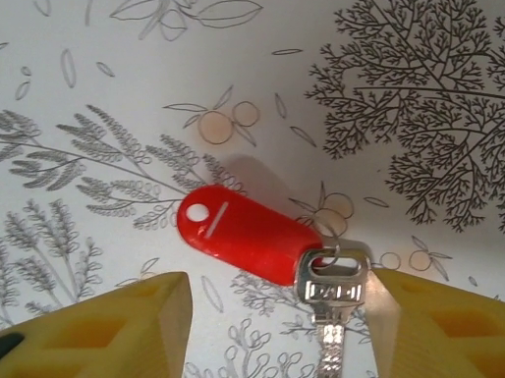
### Please estimate the real-world length of the red-tagged key, taking its longest visible dimension.
41 mm

### What's the range from the camera to the red-tagged key?
116 mm

